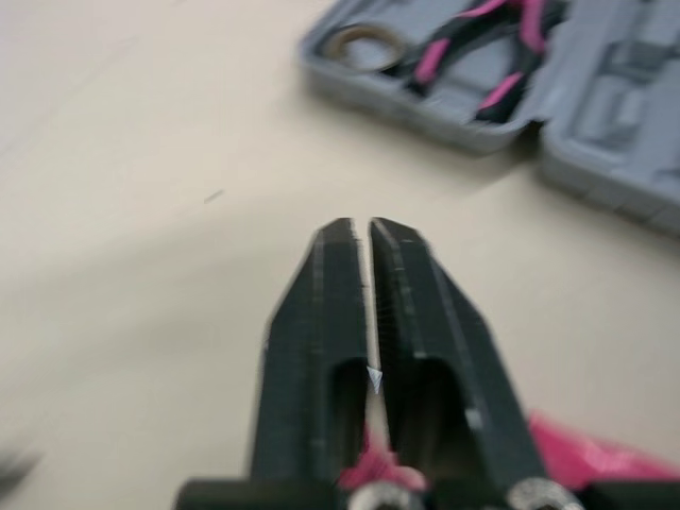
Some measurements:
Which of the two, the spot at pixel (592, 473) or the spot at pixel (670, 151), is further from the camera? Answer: the spot at pixel (670, 151)
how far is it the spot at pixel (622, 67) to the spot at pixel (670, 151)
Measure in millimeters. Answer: 69 mm
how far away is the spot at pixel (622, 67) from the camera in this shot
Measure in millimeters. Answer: 239 mm
